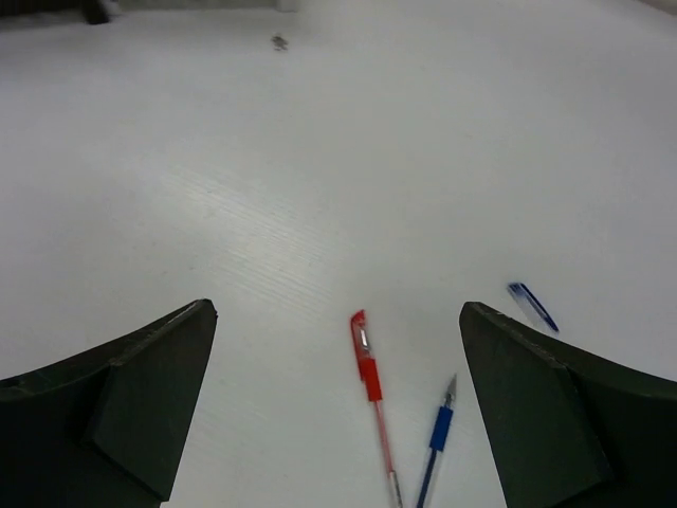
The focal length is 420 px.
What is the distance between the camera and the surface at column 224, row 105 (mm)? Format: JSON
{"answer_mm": 368}
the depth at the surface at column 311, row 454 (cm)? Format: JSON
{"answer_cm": 28.0}
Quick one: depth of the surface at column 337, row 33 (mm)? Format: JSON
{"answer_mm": 406}
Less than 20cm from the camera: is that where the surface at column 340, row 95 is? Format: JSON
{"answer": false}
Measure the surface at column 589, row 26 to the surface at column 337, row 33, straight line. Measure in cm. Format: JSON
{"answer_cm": 27.0}
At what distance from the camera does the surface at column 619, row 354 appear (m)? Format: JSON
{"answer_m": 0.321}
